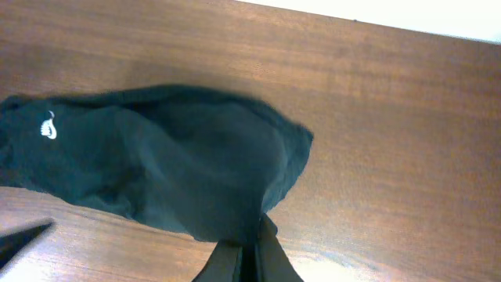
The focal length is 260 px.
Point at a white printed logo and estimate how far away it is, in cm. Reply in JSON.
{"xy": [48, 129], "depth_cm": 39.4}
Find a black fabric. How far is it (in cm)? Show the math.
Pixel: (180, 157)
Edges: (129, 218), (166, 85)
Apparent size = sqrt((166 - 129)^2 + (218 - 85)^2) = 138 px
True size ≈ 22.0 cm
Depth = focal length * true size / apparent size = 260 * 22.0 / 138 = 41.4 cm
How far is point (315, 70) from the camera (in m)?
0.446
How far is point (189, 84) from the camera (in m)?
0.433
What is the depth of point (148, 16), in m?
0.455
